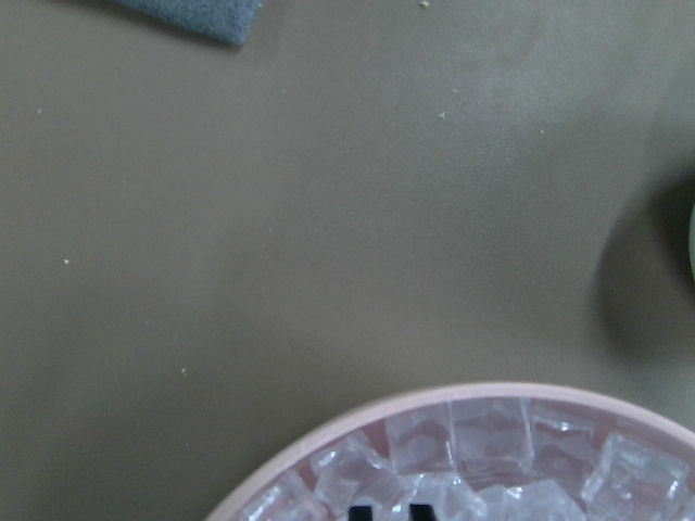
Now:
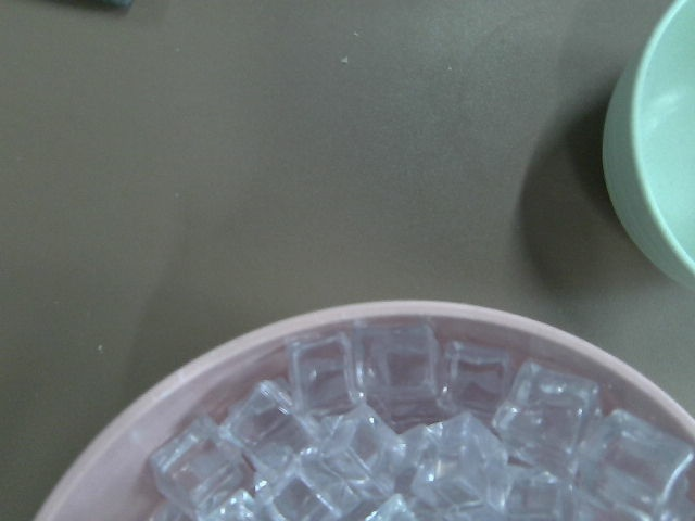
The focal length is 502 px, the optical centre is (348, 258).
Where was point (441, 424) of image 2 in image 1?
[520, 488]
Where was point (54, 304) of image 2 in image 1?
[144, 325]
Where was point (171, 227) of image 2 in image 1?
[261, 261]
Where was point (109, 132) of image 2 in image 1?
[211, 166]
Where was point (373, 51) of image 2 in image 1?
[468, 108]
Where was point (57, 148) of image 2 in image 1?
[160, 176]
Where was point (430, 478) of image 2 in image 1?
out of view
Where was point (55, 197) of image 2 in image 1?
[155, 222]
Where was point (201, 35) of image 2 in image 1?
[306, 80]
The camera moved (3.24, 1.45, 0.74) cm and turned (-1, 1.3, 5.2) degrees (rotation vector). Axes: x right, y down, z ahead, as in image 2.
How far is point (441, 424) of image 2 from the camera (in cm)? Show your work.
Same point in image 1: (520, 488)
Lens distortion: small
Corrected for the turn = (520, 488) rotated by (1, -1.3, -5.2) degrees = (526, 460)
Parallax in x = 526 - 441 = 85 px
Pixels from centre = 526 - 348 = 178 px
Depth = (focal length * move right - pixels from centre * move ahead) / parallax = (502 * 3.24 - 178 * 0.74) / 85 = (1626.48 - 131.72) / 85 = 1494.76 / 85 = 17.6 cm
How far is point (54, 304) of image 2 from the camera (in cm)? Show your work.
Same point in image 1: (144, 325)
Lens distortion: small
Corrected for the turn = (144, 325) rotated by (1, -1.3, -5.2) degrees = (138, 336)
Parallax in x = 138 - 54 = 84 px
Pixels from centre = 138 - 348 = -210 px
Depth = (focal length * move right - pixels from centre * move ahead) / parallax = (502 * 3.24 - (-210) * 0.74) / 84 = (1626.48 - (-155.4)) / 84 = 1781.88 / 84 = 21.2 cm
